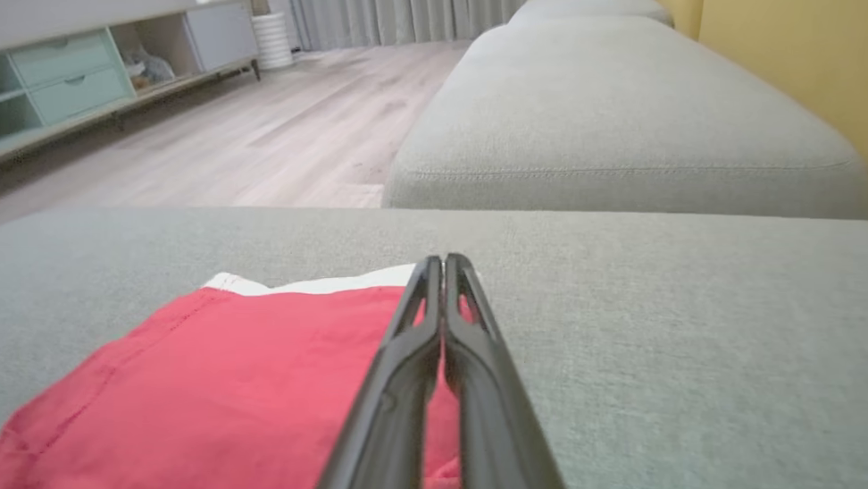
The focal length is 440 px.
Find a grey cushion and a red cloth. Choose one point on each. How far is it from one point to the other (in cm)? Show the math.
Grey cushion: at (591, 114), depth ~ 54.6 cm
Red cloth: at (182, 429), depth ~ 14.0 cm
Gap across the image ~ 34.6 cm
Depth gap = 54.6 - 14.0 = 40.6 cm
Total distance = sqrt(gap across the image**2 + depth gap**2) = sqrt(34.6**2 + 40.6**2) = 53.3 cm
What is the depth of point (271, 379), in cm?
15.4
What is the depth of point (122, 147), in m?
1.952
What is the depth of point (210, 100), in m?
2.545
